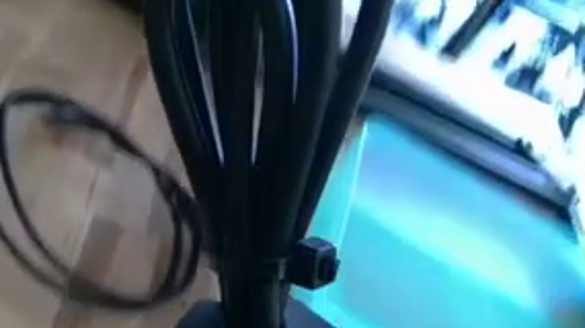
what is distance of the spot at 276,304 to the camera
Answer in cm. 8.9 centimetres.
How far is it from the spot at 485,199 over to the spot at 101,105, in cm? 29.5 centimetres.
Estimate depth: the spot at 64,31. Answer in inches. 19.3 inches.
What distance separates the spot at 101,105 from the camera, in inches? 17.9 inches.
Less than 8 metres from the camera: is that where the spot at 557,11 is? Yes.
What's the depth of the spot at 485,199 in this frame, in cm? 53.0 centimetres.
